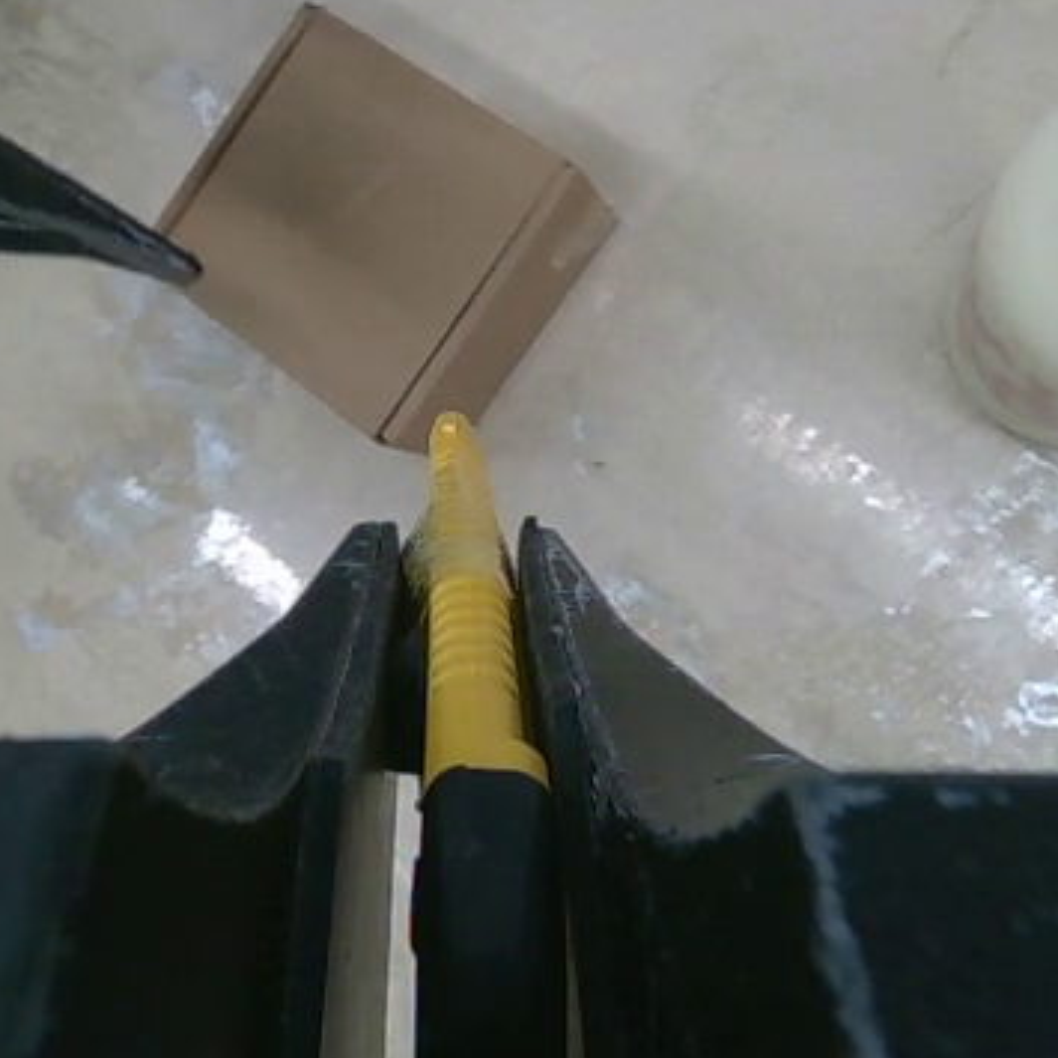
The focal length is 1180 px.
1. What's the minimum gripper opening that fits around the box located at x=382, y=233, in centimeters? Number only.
12.4
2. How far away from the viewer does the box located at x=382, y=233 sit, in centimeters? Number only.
36.2
